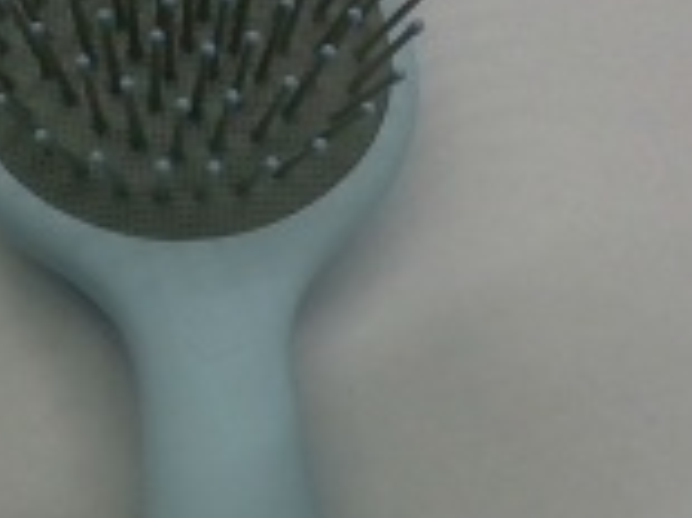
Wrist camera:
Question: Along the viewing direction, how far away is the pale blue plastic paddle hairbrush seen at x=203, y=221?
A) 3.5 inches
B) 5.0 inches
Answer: B)

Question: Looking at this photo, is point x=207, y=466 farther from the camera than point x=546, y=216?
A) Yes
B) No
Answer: B)

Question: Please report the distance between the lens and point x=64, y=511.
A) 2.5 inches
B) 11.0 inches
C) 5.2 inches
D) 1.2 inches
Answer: C)

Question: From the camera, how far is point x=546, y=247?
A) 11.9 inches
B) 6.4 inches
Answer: B)

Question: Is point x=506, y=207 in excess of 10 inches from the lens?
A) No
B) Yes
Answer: A)

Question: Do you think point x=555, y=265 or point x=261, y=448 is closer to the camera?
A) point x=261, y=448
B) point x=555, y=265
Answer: A)

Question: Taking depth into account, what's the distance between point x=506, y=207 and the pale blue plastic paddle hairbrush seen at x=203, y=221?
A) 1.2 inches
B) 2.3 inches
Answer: B)

